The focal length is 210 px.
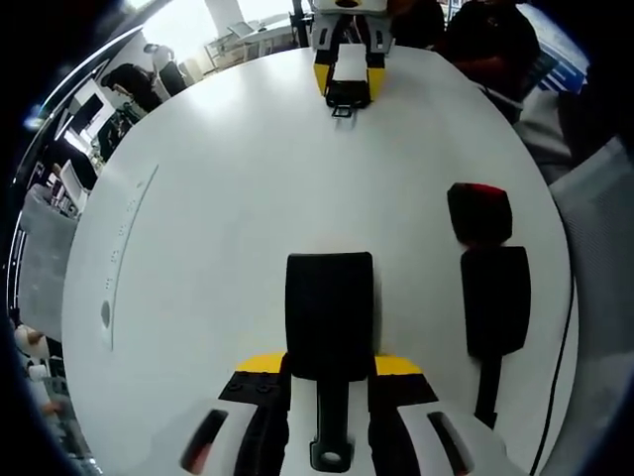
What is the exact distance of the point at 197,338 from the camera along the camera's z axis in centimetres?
14.1

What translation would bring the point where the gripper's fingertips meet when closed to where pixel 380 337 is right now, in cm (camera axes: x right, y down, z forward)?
(3.2, -0.2, 1.2)

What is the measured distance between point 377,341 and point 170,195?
0.271 meters

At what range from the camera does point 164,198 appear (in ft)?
0.660

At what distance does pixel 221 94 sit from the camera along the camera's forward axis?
0.930 ft

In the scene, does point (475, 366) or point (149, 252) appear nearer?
point (475, 366)

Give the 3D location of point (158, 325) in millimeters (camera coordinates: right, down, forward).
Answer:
(-165, 72, 148)

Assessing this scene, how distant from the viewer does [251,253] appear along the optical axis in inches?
6.26

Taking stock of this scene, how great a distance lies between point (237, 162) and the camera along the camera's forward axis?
7.77 inches

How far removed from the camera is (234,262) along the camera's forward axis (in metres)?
0.159

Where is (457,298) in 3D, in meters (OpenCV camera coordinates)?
(0.094, 0.033, 0.128)

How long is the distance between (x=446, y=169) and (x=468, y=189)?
5.4cm

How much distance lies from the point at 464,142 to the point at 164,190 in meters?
0.371

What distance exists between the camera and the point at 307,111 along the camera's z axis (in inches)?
8.39

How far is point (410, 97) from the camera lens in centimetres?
20.8

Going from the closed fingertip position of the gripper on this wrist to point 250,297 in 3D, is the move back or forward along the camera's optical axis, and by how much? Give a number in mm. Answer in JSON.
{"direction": "forward", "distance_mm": 32}

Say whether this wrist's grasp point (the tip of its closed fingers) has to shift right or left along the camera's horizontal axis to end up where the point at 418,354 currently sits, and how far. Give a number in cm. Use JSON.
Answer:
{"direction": "right", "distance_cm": 5.8}

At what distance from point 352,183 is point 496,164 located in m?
0.174

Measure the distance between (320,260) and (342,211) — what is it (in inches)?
2.54

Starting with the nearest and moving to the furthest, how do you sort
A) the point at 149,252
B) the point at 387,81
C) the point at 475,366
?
the point at 475,366
the point at 149,252
the point at 387,81

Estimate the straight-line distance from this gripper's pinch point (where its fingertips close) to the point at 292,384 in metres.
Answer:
0.043

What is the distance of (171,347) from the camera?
0.140 metres

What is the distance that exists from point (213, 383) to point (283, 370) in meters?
0.099

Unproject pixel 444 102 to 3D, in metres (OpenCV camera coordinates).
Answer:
(0.163, -0.208, 0.202)

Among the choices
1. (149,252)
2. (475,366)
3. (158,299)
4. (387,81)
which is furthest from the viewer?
(387,81)

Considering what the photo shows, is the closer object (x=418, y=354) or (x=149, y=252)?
(x=418, y=354)
